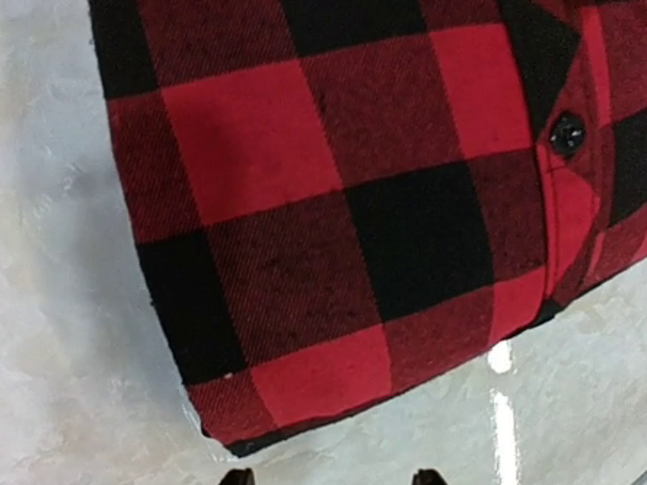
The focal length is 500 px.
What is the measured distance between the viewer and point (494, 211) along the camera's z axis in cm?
14.6

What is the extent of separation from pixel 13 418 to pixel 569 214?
226 millimetres

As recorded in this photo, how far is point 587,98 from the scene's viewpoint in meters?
0.140

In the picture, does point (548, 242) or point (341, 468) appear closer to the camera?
point (548, 242)

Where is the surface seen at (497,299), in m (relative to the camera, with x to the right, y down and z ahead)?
(0.056, 0.019, 0.154)

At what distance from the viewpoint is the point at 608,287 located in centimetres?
26.5

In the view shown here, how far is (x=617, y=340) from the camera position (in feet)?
0.918

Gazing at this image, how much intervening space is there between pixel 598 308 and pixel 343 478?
0.582 ft

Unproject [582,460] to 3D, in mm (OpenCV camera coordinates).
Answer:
(184, 157, 299)

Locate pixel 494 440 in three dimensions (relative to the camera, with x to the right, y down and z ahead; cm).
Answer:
(9.8, 11.4, 25.9)

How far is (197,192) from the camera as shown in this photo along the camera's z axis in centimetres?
12.9

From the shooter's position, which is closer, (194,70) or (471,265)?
(194,70)

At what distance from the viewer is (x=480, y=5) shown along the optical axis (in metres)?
0.130

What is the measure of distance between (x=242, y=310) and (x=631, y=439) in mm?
352

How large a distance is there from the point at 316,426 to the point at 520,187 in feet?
0.350

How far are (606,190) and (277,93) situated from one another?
11.7 centimetres

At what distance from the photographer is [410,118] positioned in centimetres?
13.5

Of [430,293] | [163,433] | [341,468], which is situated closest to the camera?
[430,293]

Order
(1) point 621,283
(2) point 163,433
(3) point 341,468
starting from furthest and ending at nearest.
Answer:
(1) point 621,283, (3) point 341,468, (2) point 163,433

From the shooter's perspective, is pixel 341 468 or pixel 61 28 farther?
pixel 341 468

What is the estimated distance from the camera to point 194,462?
20.0 centimetres

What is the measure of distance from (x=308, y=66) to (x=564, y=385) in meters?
0.247

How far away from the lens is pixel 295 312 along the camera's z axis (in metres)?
0.135
